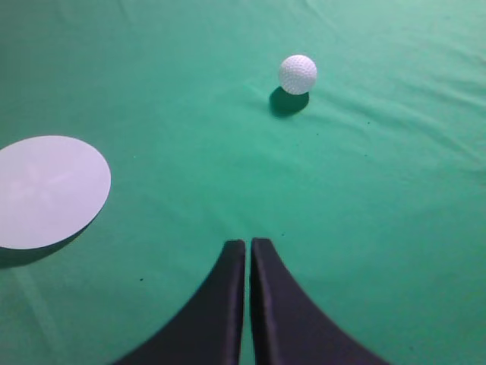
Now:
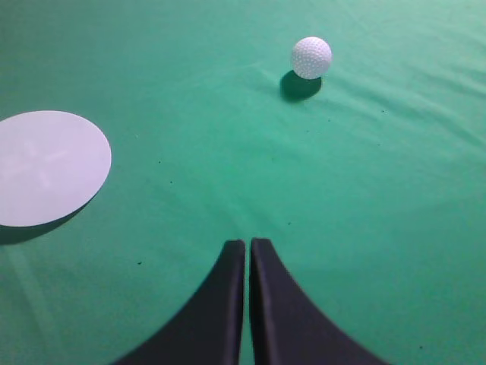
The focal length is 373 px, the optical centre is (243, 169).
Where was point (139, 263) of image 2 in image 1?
[141, 279]
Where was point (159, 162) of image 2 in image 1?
[157, 180]
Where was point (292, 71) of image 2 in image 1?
[280, 87]
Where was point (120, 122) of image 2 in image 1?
[118, 144]
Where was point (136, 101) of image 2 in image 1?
[132, 122]
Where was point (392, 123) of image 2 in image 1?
[378, 134]
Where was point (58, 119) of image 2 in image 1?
[58, 144]
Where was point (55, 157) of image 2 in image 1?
[57, 180]
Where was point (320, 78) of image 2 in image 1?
[307, 93]
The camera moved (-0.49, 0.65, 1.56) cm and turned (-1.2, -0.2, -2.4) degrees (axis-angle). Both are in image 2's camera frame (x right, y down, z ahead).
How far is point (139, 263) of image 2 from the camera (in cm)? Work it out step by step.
Match in image 1: (141, 279)
Lens distortion: small
Corrected for the turn = (141, 279) rotated by (1.2, 0.2, 2.4) degrees = (139, 266)
Shift in y = 266 − 263 = 3 px, too small to triangulate
Depth ≈ 28.2 cm
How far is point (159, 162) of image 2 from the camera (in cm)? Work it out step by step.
Match in image 1: (157, 180)
Lens distortion: small
Corrected for the turn = (157, 180) rotated by (1.2, 0.2, 2.4) degrees = (158, 169)
Shift in y = 169 − 162 = 7 px, too small to triangulate
Depth ≈ 33.4 cm
